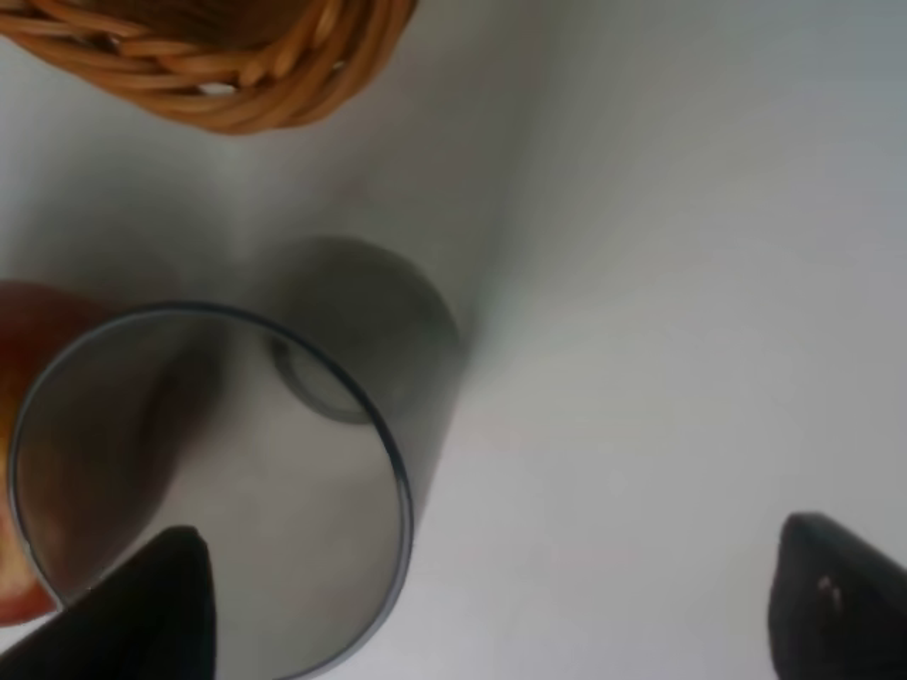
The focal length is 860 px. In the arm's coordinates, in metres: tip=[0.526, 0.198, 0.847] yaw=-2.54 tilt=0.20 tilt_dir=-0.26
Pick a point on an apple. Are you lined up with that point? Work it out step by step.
Apple: at (26, 323)
Going straight down, the gripper lands at: (523, 360)
Offset right in the image ~ -0.105 m
Offset up in the image ~ 0.019 m
Image right, in the arm's axes = (cos(yaw), sin(yaw)) = (cos(-2.54), sin(-2.54)) = (-0.824, -0.566)
Image up, in the arm's axes = (-sin(yaw), cos(yaw)) = (0.566, -0.824)
Move = offset right * image right + offset up * image up = -0.105 * (-0.824, -0.566) + 0.019 * (0.566, -0.824) = (0.097, 0.044) m
Target = tip + move = (0.526, 0.198) + (0.097, 0.044) = (0.623, 0.242) m
Distance to move = sqrt(0.097**2 + 0.044**2) = 0.107 m
Lined up (within 0.02 m)? 0.107 >= 0.02, so no
